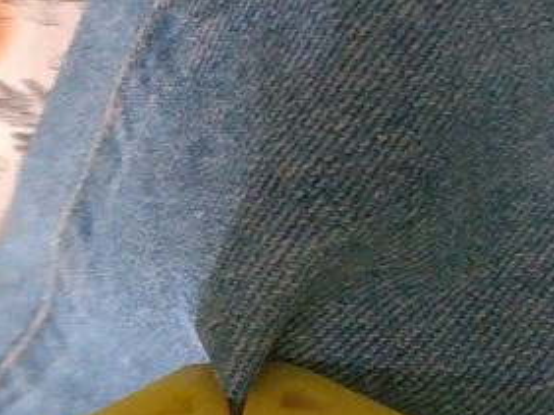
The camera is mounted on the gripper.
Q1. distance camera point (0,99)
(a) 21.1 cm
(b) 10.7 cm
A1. a

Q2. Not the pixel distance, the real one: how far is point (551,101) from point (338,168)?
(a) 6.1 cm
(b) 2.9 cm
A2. b

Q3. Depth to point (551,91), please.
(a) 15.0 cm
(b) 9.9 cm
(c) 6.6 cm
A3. b

